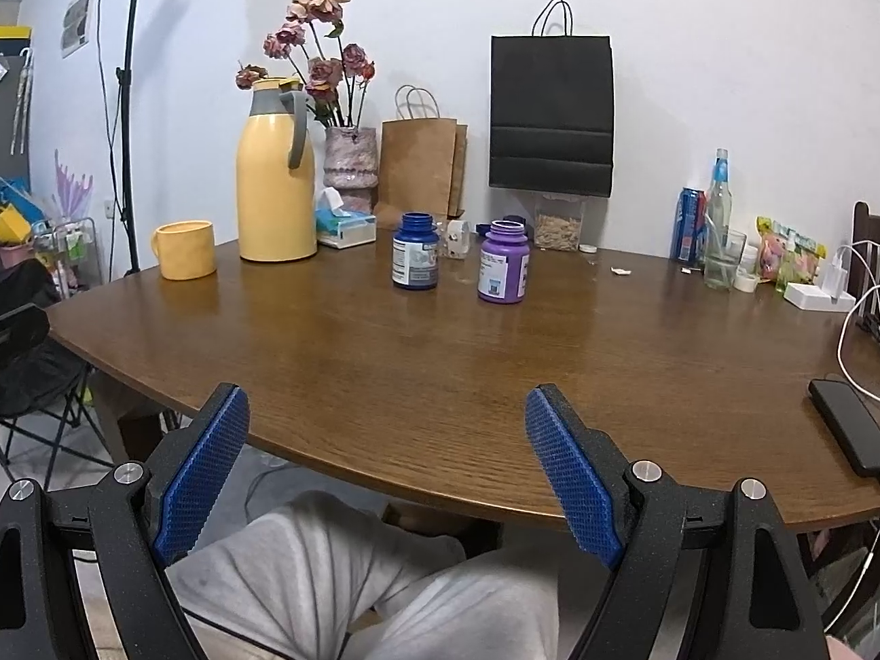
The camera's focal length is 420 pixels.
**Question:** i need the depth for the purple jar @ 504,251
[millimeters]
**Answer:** Approximately 499 millimeters.

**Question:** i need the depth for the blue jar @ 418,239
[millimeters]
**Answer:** Approximately 545 millimeters.

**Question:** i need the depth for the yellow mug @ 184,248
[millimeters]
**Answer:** Approximately 571 millimeters.

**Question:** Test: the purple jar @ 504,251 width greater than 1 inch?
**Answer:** Yep.

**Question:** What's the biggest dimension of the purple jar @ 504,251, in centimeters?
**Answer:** Looks like 10.4 centimeters.

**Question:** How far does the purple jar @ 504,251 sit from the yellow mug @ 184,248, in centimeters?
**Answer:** Somewhere around 45.3 centimeters.

